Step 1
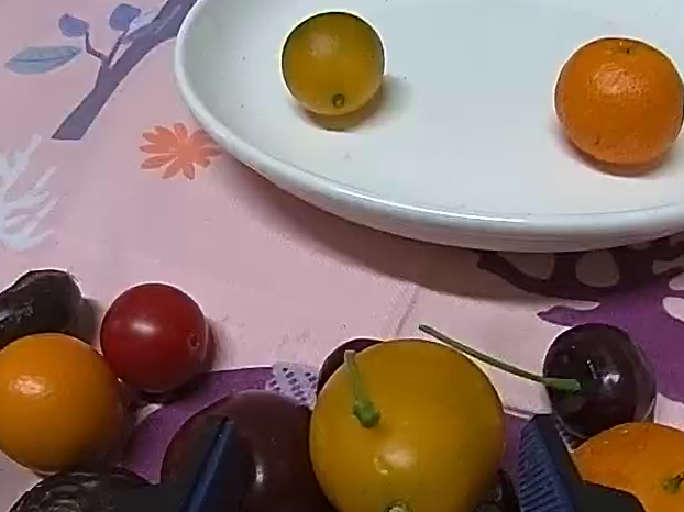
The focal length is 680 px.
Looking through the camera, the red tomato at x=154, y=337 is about 17 centimetres away.
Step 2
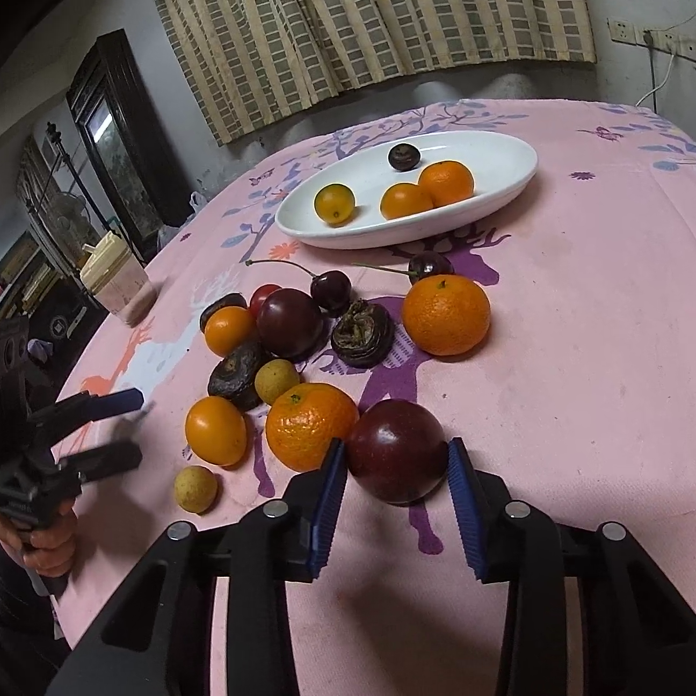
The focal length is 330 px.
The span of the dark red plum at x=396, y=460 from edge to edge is 4 centimetres.
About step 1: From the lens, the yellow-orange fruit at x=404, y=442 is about 11 centimetres away.
